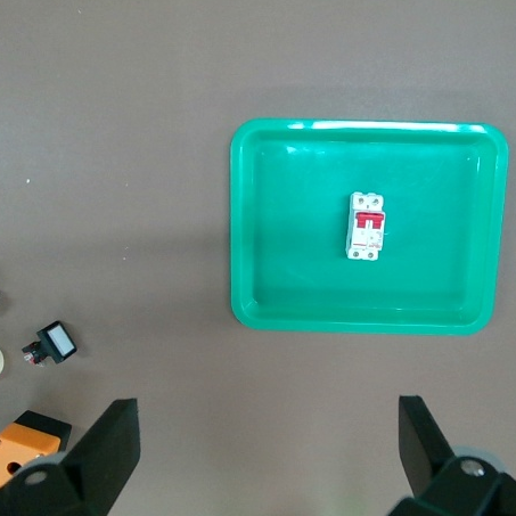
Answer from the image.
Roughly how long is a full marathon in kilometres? About 42 kilometres
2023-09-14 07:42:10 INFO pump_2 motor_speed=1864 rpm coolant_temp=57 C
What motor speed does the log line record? The log line records a motor speed of 1864 rpm.
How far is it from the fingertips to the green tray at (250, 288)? 41.0cm.
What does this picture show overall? A view from above of a grey surface with a green tray holding a small white device with a red switch, a few other parts at the left, and dark gripper fingers at the bottom edge.
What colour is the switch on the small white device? The switch is red.
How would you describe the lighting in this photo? Fairly even, with soft shadows
